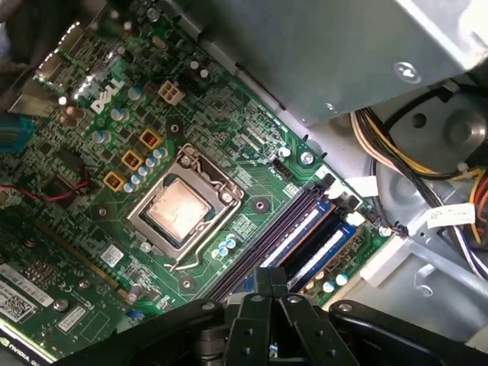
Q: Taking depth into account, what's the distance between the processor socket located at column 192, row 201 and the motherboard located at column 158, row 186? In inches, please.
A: Roughly 1.0 in.
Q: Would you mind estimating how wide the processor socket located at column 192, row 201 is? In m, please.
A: Approximately 0.067 m.
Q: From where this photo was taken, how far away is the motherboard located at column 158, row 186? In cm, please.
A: It's roughly 19.6 cm from the lens.
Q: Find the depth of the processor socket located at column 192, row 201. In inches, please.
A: Its depth is about 7.7 in.
